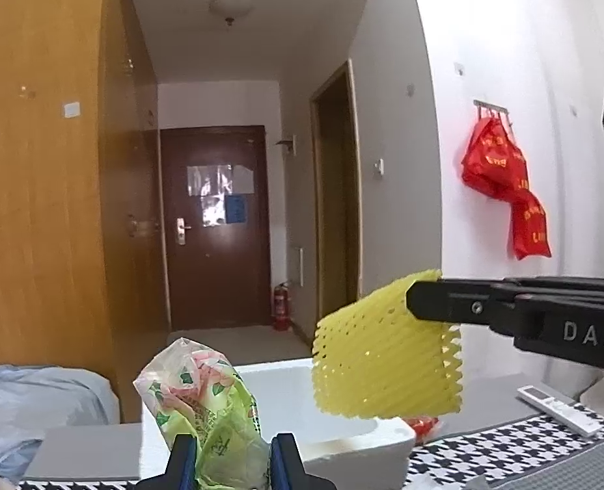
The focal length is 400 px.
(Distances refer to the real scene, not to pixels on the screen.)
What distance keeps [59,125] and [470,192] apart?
62.30 inches

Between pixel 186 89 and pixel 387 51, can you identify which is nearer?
pixel 387 51

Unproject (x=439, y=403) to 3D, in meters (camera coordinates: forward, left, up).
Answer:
(0.173, -0.068, -0.071)

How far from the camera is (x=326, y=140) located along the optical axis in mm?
2927

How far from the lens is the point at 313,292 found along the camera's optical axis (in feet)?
10.528

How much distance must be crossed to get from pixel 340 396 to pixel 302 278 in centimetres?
328.1

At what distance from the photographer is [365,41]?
2009mm

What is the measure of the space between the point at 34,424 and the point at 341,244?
2.410m

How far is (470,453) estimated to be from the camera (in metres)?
0.460

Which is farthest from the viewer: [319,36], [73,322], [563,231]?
[319,36]

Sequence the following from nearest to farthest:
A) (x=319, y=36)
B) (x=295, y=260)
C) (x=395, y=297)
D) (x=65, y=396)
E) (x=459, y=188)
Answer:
(x=395, y=297) < (x=65, y=396) < (x=459, y=188) < (x=319, y=36) < (x=295, y=260)

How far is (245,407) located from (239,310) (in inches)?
155.54

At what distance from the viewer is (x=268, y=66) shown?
11.747 feet

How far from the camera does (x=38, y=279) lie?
4.058 feet

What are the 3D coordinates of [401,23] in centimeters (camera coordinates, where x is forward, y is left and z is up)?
(162.2, -49.2, 104.7)

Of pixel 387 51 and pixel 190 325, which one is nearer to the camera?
pixel 387 51

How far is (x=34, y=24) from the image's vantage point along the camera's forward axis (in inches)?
46.28

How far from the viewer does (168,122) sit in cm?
373.3

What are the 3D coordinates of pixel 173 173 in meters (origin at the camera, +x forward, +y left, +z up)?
(3.763, 1.219, 0.736)

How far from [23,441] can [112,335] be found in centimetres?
56.1

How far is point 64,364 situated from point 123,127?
1.187m

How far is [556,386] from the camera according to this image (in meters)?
1.754
